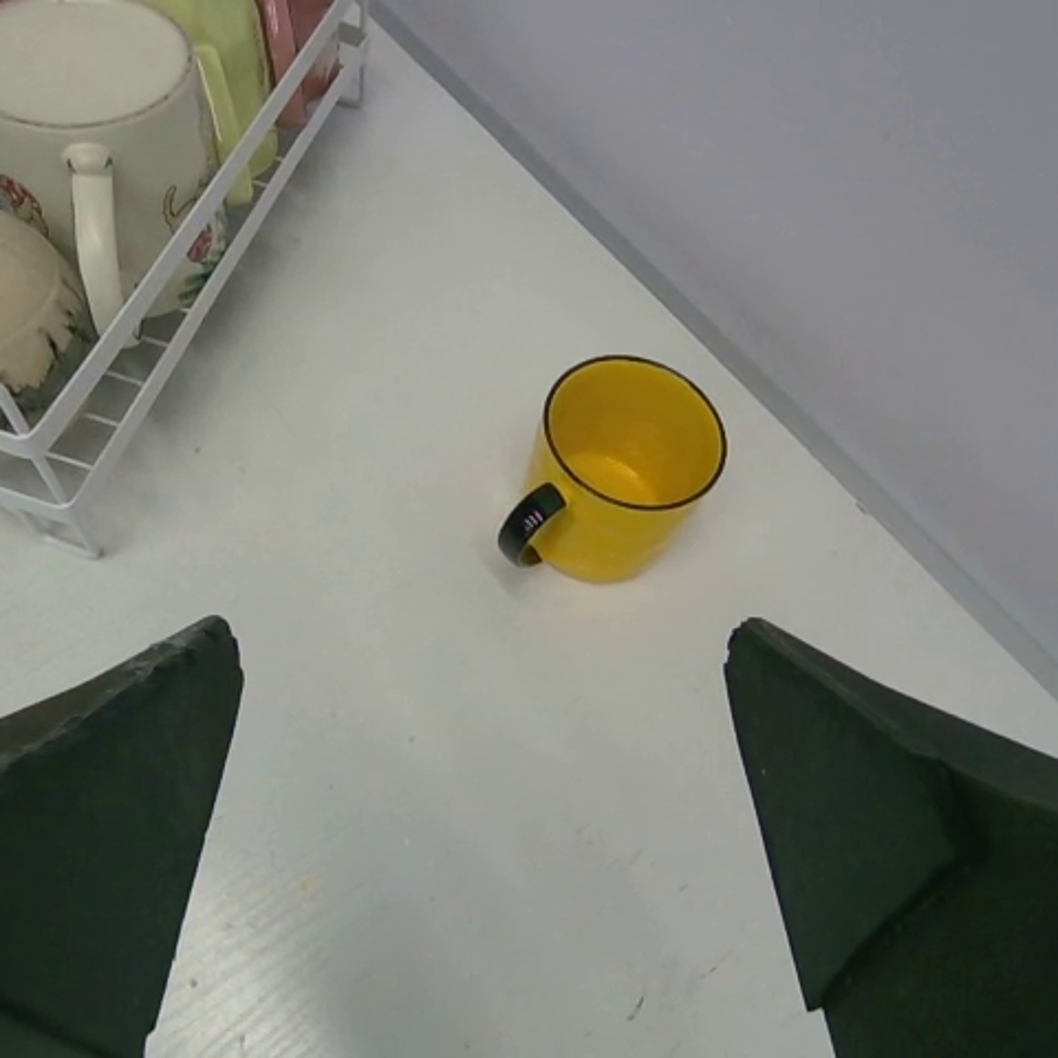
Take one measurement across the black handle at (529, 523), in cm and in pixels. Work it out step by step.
Real size ≈ 4.1 cm
Edges: (512, 563), (548, 482)
Size in the image = sqrt((548 - 512)^2 + (563 - 482)^2) = 89 px
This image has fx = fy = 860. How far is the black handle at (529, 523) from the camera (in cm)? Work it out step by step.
Distance = focal length * real size / size in the image = 860 * 4.1 / 89 = 39.6 cm
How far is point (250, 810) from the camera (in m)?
0.377
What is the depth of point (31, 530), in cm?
42.5
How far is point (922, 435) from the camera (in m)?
0.489
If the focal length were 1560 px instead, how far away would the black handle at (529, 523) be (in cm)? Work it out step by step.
Distance = focal length * real size / size in the image = 1560 * 4.1 / 89 = 71.9 cm
